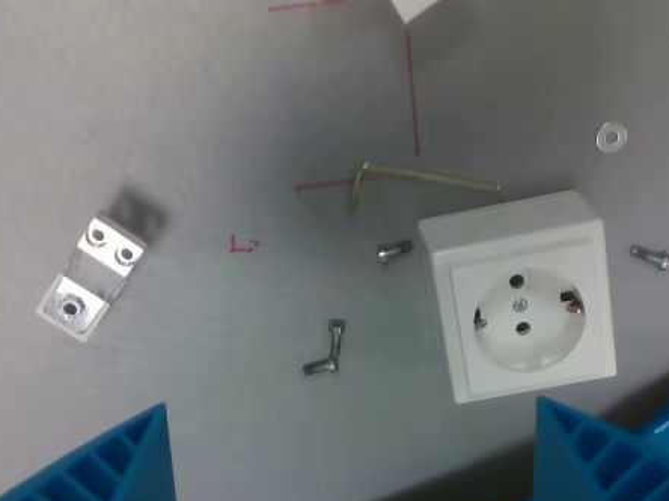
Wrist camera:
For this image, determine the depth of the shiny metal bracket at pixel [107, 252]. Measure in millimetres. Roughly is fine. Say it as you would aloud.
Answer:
three hundred sixty-five millimetres
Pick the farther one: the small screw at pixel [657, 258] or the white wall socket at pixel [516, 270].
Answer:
the small screw
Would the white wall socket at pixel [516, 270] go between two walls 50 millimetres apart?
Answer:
no
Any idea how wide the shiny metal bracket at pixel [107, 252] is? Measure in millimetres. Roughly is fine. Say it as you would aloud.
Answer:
twenty-two millimetres
